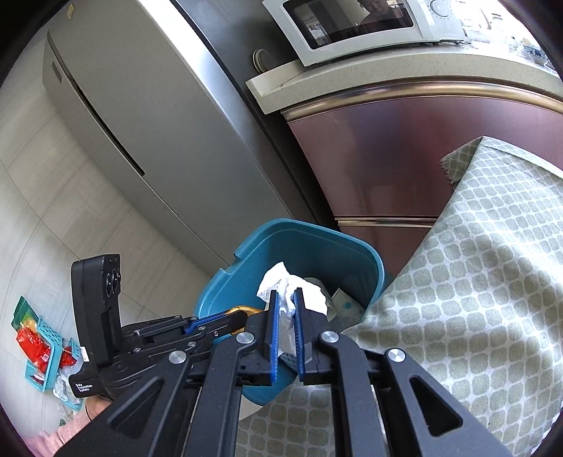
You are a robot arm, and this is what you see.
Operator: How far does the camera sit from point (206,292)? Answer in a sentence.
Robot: The camera depth at point (206,292) is 11.2 inches.
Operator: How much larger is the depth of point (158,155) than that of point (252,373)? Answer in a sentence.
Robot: The depth gap between point (252,373) and the farther point (158,155) is 17.8 inches.
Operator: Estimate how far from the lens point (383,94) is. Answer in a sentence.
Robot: The camera depth at point (383,94) is 10.7 inches.
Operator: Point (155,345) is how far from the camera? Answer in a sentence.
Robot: In this image, the depth of point (155,345) is roughly 5.0 inches.
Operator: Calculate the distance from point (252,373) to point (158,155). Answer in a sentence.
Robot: The straight-line distance between point (252,373) and point (158,155) is 25.4 inches.
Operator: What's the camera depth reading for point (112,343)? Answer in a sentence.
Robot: Point (112,343) is at a depth of 4.2 inches.
